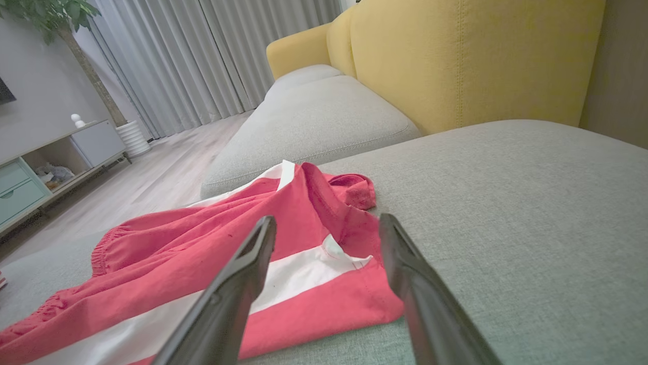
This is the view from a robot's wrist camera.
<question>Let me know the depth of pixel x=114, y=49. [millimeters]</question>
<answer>approx. 3114 mm</answer>
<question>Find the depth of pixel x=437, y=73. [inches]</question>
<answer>approx. 21.5 in</answer>
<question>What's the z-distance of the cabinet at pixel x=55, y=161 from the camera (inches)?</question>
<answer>approx. 83.7 in</answer>
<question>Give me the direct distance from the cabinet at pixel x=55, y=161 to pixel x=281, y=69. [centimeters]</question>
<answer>approx. 217.8 cm</answer>
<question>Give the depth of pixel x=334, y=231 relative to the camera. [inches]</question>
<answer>approx. 7.8 in</answer>
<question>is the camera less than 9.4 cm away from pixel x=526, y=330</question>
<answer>no</answer>
